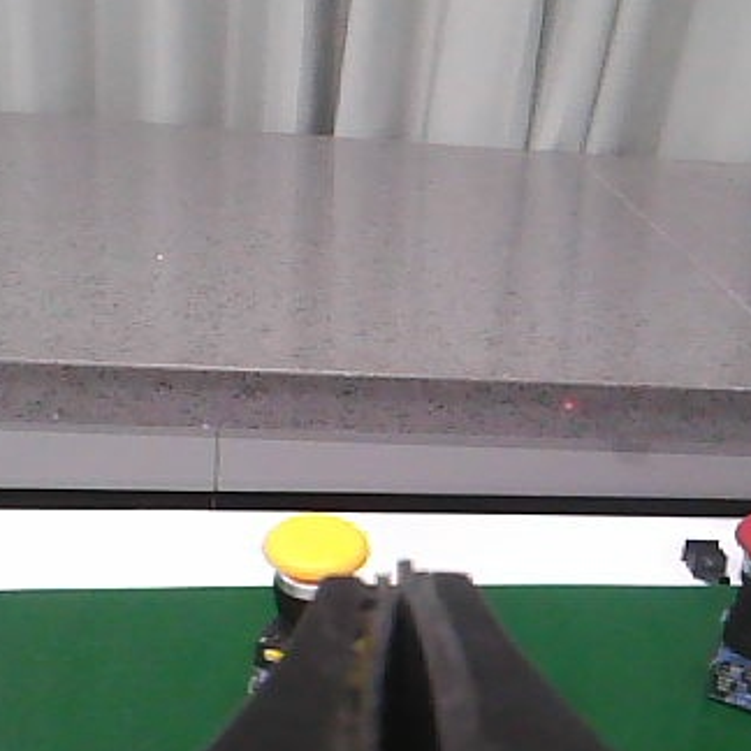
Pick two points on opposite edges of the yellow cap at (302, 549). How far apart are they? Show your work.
Actual size: about 3.9 cm
Opposite edges: (265, 549), (367, 549)
Size in pixels = 367 - 265 = 102 px
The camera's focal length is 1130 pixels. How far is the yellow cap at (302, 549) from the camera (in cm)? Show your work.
Depth = focal length * actual size / size in pixels = 1130 * 3.9 / 102 = 43.2 cm
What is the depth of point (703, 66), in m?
1.260
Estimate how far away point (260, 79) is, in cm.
119.6
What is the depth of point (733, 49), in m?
1.250
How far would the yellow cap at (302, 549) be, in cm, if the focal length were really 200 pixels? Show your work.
Depth = focal length * actual size / size in pixels = 200 * 3.9 / 102 = 7.6 cm
